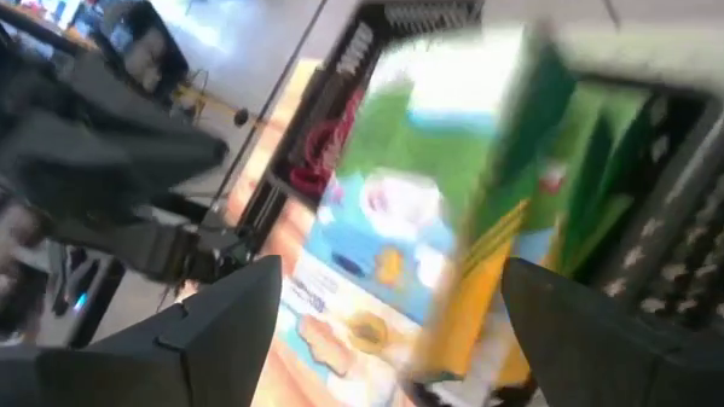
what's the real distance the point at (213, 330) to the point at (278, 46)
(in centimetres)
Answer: 317.7 centimetres
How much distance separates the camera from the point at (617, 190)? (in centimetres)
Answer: 13.9 centimetres
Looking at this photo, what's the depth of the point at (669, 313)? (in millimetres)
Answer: 133 millimetres
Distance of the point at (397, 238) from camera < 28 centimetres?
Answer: yes
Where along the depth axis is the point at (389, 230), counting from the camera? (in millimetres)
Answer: 122 millimetres
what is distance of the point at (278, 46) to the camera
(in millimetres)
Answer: 2943 millimetres
